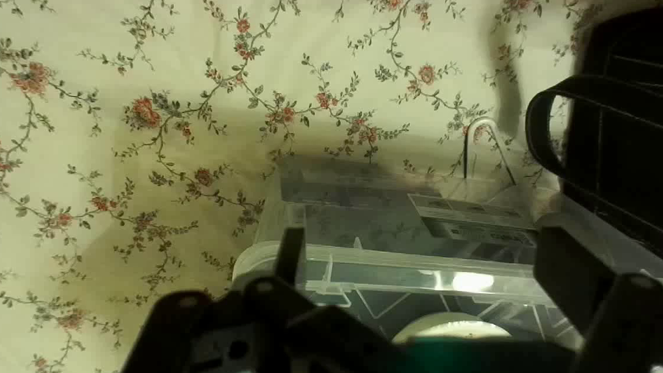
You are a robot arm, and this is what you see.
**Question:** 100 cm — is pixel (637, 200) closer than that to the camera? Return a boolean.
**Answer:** True

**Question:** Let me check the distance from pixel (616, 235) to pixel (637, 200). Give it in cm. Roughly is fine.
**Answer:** 5 cm

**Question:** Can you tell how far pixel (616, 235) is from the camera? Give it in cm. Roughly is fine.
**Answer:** 55 cm

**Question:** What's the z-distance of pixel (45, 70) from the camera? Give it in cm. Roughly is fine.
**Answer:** 54 cm

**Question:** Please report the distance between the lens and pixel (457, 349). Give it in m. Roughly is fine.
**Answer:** 0.10 m

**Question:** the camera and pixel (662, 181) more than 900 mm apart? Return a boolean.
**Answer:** False

